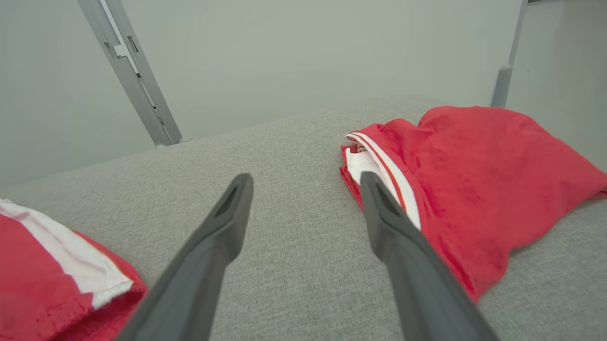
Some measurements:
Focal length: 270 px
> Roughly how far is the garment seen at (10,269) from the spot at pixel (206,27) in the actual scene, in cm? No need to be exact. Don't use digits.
fifty-four centimetres
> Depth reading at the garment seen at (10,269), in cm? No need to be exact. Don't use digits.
twenty centimetres
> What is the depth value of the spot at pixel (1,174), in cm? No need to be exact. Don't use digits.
sixty-six centimetres
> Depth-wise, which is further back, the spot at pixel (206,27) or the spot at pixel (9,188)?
the spot at pixel (206,27)
